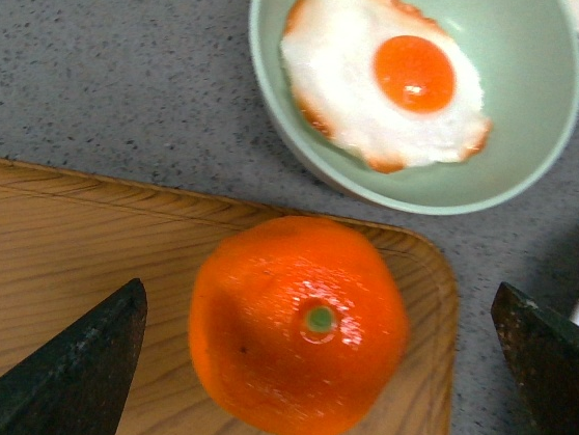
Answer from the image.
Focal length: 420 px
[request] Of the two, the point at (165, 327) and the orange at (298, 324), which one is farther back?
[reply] point at (165, 327)
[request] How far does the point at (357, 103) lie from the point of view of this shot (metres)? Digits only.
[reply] 0.179
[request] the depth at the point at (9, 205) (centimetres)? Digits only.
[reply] 15.9
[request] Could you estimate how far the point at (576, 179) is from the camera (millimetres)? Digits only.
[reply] 228
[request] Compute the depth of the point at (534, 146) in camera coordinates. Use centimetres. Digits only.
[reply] 16.6
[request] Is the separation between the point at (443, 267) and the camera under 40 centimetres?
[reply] yes
